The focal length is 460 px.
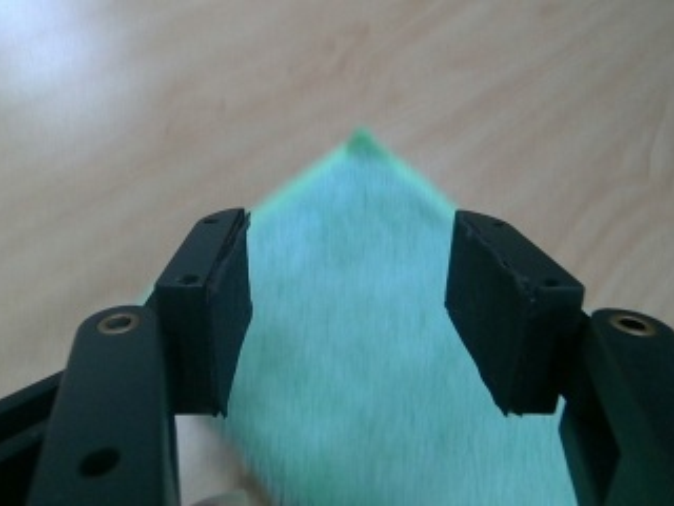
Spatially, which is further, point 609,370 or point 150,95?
point 150,95

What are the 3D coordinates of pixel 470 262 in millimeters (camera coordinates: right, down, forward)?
(27, 2, 94)

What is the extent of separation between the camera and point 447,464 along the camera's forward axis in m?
0.15

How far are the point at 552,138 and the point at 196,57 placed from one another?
182 mm

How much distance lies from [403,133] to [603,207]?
10.0cm

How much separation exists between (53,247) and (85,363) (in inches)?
4.81

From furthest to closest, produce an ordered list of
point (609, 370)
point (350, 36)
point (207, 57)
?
point (350, 36), point (207, 57), point (609, 370)

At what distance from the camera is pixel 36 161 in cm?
17.6

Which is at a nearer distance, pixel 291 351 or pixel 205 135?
pixel 291 351

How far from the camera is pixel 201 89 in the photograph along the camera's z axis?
20.9 centimetres

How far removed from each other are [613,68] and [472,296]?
0.26 meters

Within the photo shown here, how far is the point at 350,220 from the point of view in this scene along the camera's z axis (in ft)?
0.62

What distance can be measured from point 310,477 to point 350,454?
1.5 cm

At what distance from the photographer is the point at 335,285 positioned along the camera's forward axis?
174 mm

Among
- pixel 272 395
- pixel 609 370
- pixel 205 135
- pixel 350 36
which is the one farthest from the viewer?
pixel 350 36

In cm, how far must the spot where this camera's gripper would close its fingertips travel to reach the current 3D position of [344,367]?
6.8

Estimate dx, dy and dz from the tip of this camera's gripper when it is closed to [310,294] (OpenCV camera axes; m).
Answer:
(-0.011, 0.020, 0.062)

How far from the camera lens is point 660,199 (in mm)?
228

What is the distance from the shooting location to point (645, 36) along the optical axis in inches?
11.68

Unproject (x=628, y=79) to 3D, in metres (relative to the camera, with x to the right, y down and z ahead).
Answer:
(0.170, -0.101, 0.271)

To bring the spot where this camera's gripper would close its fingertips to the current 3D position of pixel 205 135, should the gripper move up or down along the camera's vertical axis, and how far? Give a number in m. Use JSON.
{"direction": "up", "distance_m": 0.046}

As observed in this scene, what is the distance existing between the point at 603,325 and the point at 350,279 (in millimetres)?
110

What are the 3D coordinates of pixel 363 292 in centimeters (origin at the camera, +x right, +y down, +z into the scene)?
(1.0, 1.5, 17.4)

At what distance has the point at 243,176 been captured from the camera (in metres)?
0.19

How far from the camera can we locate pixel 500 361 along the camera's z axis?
0.08 meters

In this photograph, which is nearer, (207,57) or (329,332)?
(329,332)

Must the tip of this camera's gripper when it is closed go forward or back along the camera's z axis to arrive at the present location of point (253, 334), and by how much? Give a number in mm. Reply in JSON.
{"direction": "forward", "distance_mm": 51}
